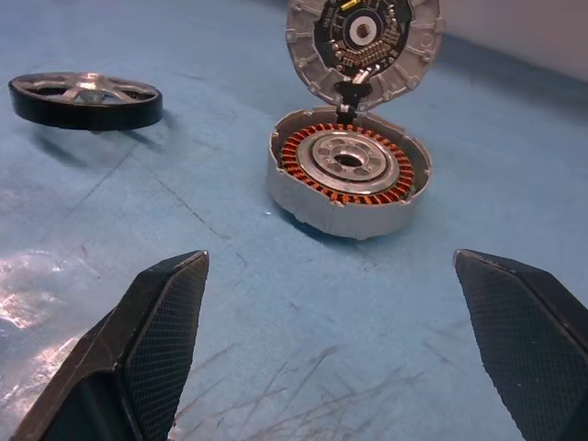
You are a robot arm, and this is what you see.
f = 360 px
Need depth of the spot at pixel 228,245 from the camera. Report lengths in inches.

7.8 in or so.

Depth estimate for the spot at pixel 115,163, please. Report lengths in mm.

Roughly 234 mm.

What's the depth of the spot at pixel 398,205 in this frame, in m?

I'd say 0.200 m.

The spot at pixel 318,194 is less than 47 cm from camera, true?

yes

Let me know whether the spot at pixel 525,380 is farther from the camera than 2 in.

yes

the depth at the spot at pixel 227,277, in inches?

Looks like 7.3 in.

